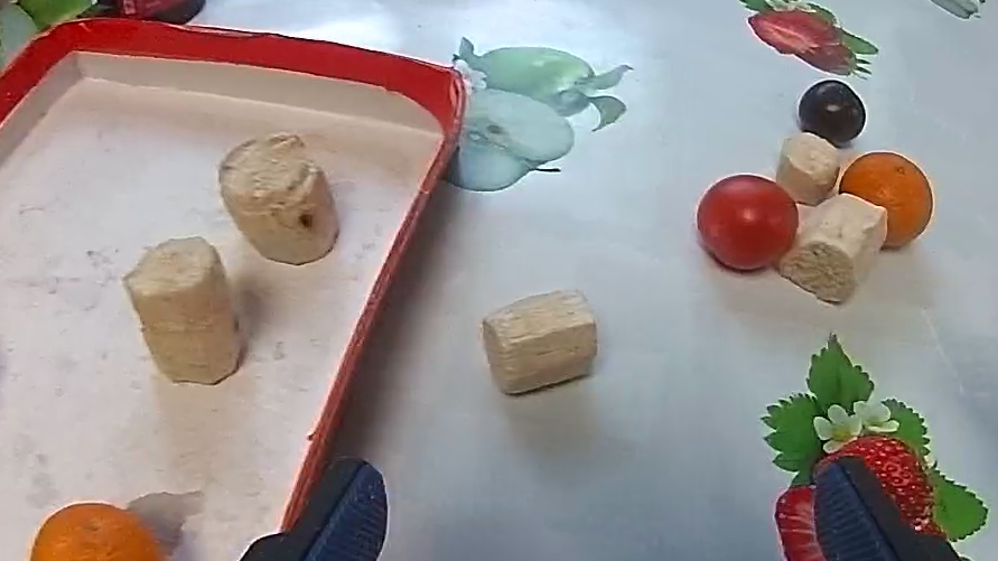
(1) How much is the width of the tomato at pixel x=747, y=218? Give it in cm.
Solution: 3.4 centimeters
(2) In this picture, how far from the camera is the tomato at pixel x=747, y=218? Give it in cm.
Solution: 21.5 centimeters
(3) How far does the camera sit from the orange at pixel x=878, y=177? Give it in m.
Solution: 0.234 meters
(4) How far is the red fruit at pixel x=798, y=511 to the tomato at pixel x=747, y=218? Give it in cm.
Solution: 9.1 centimeters
